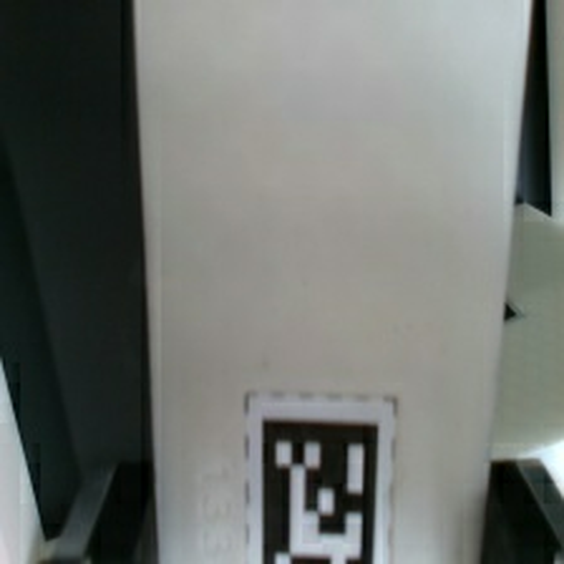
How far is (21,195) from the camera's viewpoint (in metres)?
0.23

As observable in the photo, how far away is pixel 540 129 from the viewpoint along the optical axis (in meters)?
0.24

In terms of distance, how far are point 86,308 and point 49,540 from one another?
0.336 ft

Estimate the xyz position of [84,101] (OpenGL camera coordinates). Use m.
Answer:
(-0.115, 0.057, -0.229)

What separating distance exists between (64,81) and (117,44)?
0.109 ft

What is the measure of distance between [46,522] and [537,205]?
339 mm

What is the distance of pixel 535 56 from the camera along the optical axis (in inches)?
9.02

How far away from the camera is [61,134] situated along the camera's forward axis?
0.759ft

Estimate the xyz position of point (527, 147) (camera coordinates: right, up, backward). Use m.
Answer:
(0.144, 0.044, -0.237)

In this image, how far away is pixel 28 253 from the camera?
0.790 ft

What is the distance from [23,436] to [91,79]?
14.0 cm

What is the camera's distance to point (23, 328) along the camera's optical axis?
0.813ft

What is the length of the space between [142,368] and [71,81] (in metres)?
0.10

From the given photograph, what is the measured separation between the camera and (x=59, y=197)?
0.24 m

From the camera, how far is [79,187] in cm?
23.6

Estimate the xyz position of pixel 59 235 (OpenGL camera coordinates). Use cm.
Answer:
(-13.6, 1.4, -24.0)

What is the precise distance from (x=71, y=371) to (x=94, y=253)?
48 millimetres

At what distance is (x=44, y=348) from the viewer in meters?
0.25
